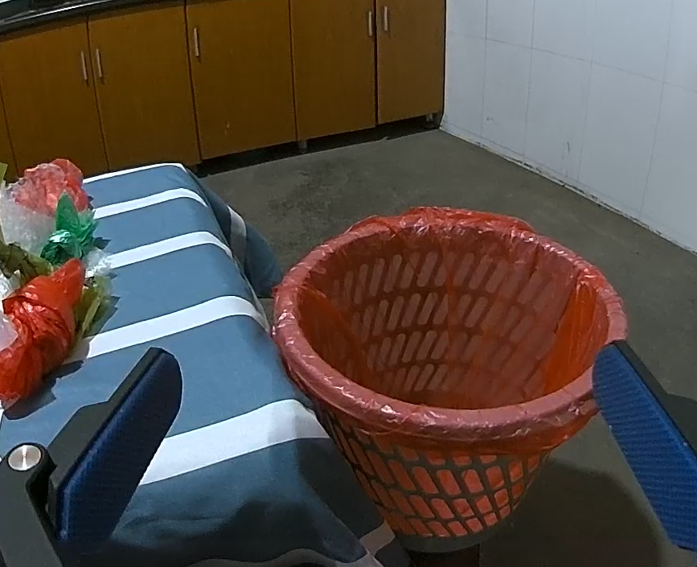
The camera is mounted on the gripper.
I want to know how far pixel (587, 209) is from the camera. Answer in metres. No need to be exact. 1.56 metres
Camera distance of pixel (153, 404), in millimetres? 102 millimetres
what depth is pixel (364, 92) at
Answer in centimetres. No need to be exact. 204 centimetres
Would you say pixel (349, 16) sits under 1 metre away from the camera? no
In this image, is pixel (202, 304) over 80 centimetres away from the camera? no
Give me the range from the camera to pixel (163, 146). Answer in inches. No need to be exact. 70 inches
